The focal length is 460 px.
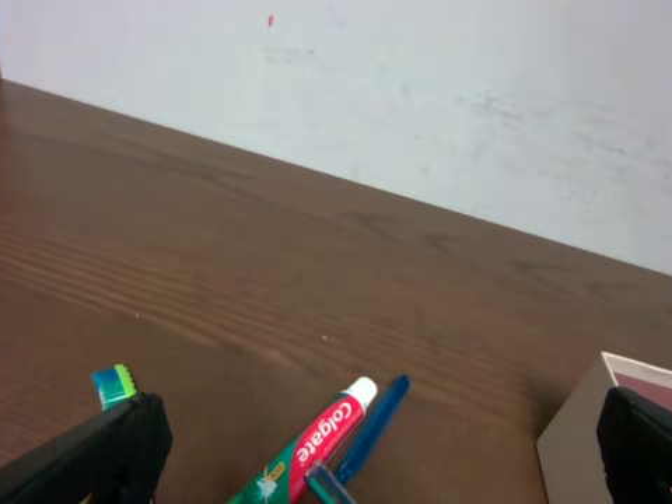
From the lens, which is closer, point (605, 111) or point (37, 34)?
point (605, 111)

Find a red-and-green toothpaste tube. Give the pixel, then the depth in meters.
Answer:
[314,448], 0.255 meters

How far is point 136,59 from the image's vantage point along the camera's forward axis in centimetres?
60.2

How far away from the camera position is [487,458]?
0.294 metres

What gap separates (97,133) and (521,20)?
1.696ft

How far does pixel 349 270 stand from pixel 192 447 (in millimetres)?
225

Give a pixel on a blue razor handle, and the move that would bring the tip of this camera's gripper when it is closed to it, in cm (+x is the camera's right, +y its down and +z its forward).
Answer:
[377, 412], offset (2.1, 7.1, 20.2)

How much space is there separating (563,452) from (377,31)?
46.8 cm

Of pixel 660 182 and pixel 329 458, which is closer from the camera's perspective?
pixel 329 458

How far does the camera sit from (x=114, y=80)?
2.044 feet

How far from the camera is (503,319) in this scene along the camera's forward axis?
430 mm

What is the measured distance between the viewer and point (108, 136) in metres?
0.577

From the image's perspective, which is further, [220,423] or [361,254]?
[361,254]

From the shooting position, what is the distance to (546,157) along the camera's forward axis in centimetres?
55.6

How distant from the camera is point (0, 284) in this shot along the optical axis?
13.36 inches

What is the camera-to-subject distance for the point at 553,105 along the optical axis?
1.722 feet

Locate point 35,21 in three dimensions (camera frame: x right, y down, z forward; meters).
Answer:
(-0.378, -0.292, 0.604)

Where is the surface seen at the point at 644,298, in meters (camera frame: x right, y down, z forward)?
(0.379, 0.058, 0.526)

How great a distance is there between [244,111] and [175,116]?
0.099 meters
